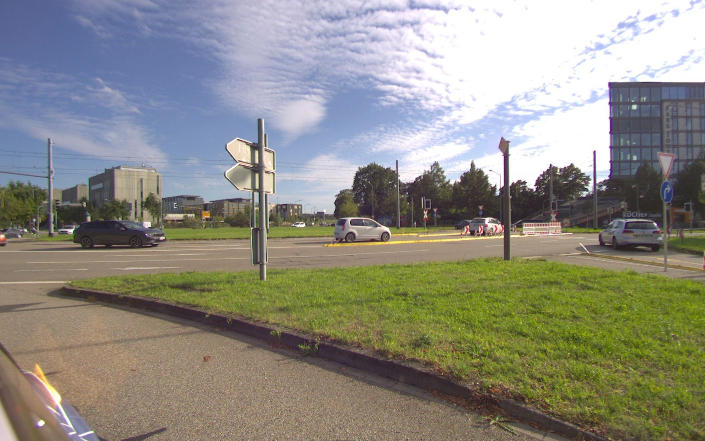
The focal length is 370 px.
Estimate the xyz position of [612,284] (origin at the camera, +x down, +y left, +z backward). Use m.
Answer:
(1.17, -4.93, -6.80)

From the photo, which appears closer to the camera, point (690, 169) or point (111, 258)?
point (111, 258)

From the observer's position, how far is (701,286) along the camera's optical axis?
6.27 meters

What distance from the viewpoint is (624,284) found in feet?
22.2

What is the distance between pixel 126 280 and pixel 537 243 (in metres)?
20.3

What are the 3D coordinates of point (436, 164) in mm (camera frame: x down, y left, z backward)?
(-11000, -18318, -75089)

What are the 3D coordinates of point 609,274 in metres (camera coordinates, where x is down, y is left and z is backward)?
(1.15, -5.64, -7.87)

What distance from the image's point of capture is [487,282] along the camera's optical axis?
24.4ft

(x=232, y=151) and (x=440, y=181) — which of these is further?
(x=440, y=181)

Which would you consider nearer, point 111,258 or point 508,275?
point 508,275

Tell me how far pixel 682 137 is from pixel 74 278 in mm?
100882

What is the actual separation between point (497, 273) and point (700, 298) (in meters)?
3.67

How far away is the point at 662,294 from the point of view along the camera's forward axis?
580 cm

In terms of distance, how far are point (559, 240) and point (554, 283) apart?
63.0ft

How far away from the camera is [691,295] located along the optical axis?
5790mm

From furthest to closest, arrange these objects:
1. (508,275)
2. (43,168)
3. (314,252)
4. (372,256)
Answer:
(43,168) > (314,252) > (372,256) > (508,275)

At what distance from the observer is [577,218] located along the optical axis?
75.4m

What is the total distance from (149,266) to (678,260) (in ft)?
59.0

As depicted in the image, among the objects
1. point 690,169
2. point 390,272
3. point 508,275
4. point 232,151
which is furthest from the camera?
point 690,169

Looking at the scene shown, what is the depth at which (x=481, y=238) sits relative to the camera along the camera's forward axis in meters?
25.7

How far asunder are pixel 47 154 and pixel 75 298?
111ft

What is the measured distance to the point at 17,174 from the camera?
31.4 m

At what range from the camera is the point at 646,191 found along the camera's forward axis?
62094 mm
